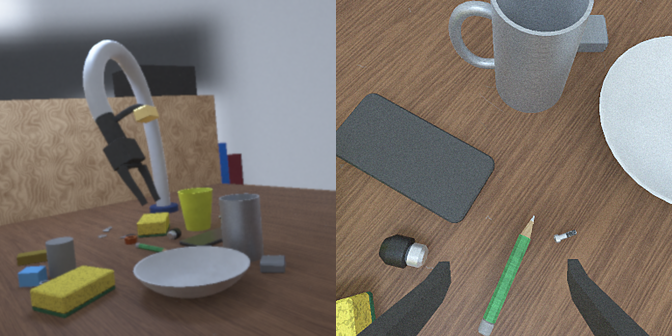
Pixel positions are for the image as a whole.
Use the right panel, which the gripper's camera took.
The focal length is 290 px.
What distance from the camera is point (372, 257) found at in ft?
0.832

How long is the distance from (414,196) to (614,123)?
19.7 centimetres

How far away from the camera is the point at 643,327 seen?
234mm

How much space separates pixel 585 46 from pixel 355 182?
26.5cm

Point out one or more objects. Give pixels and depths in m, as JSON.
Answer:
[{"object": "plug", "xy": [403, 252], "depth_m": 0.230}, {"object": "pencil", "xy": [506, 281], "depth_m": 0.237}, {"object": "bolt", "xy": [563, 236], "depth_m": 0.250}, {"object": "mug", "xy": [524, 51], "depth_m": 0.204}, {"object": "phone", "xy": [412, 157], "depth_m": 0.270}, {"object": "charger", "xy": [594, 35], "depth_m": 0.298}]

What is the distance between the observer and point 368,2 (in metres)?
0.329

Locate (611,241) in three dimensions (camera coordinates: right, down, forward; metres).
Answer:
(0.098, 0.067, 0.254)

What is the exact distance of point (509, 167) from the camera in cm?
27.5

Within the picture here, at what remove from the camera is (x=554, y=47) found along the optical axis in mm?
198

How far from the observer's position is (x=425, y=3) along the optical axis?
0.329 m

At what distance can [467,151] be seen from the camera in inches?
10.67

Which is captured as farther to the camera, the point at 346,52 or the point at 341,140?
the point at 346,52

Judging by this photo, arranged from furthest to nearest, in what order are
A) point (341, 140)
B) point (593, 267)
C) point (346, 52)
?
point (346, 52) → point (341, 140) → point (593, 267)

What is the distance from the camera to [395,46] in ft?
1.027

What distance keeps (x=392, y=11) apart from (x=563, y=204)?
0.280m

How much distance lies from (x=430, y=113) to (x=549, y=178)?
0.133 metres

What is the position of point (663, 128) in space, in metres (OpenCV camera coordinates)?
(0.162, -0.040, 0.281)
